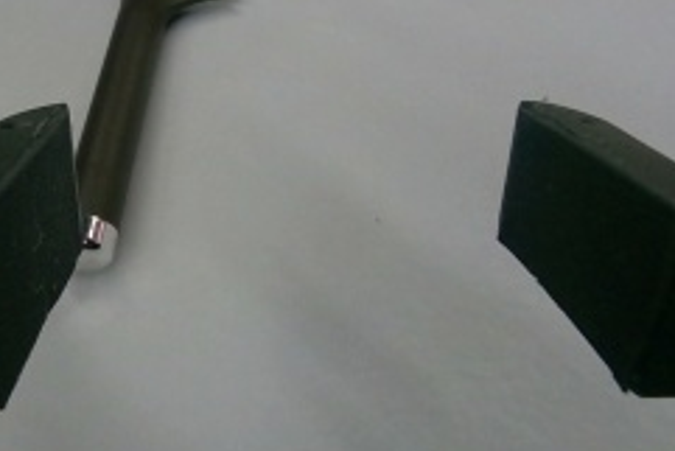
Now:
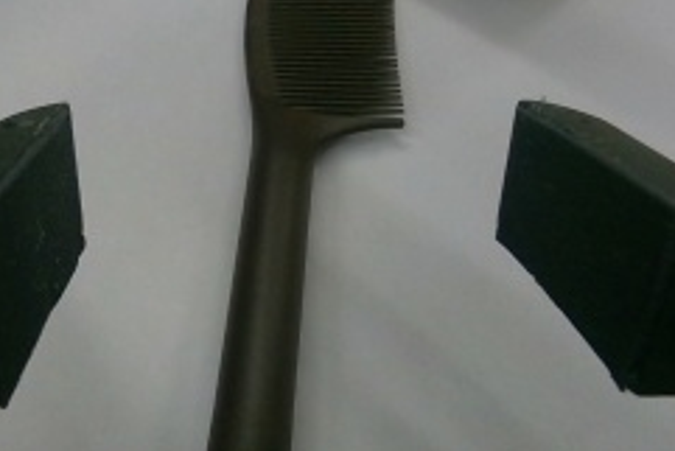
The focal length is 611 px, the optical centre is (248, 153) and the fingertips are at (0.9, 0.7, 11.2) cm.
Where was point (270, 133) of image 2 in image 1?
[132, 1]
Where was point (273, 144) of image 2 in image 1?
[132, 8]
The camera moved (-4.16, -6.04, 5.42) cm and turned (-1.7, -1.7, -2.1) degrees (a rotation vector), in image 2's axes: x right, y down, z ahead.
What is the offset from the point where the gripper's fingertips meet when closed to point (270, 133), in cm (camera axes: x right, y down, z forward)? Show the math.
In image 1: (132, 1)
Lens distortion: small
With the camera's turn undone = (132, 1) rotated by (1.7, 1.7, 2.1) degrees = (156, -21)
Parallax in y = -21 - 133 = -154 px
Pixels from centre = -21 - 153 = -174 px
Depth = (focal length * move down - pixels from centre * move ahead) / parallax = (611 * (-6.04) - (-174) * 5.42) / (-154) = (-3690.44 - (-943.08)) / (-154) = -2747.36 / (-154) = 17.8 cm
Right of the camera = (x - centre x) * depth / focal length = (270 - 248) * 17.8 / 611 = 0.6 cm
Down from the camera = (y - centre y) * depth / focal length = (133 - 153) * 17.8 / 611 = -0.6 cm
From the fingertips = (right, down, depth) - fingertips = (0.6, -0.6, 17.8) - (0.9, 0.7, 11.2) = (-0.3, -1.3, 6.6) cm
If I closed now, would that point be between the fingertips? no
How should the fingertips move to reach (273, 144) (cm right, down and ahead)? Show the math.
In image 1: (132, 8)
Lens distortion: small
With the camera's turn undone = (132, 8) rotated by (1.7, 1.7, 2.1) degrees = (156, -14)
Parallax in y = -14 - 144 = -158 px
Pixels from centre = -14 - 153 = -167 px
Depth = (focal length * move down - pixels from centre * move ahead) / parallax = (611 * (-6.04) - (-167) * 5.42) / (-158) = (-3690.44 - (-905.14)) / (-158) = -2785.3 / (-158) = 17.6 cm
Right of the camera = (x - centre x) * depth / focal length = (273 - 248) * 17.6 / 611 = 0.7 cm
Down from the camera = (y - centre y) * depth / focal length = (144 - 153) * 17.6 / 611 = -0.3 cm
From the fingertips = (right, down, depth) - fingertips = (0.7, -0.3, 17.6) - (0.9, 0.7, 11.2) = (-0.2, -1.0, 6.4) cm
If I closed now, would that point be between the fingertips? no
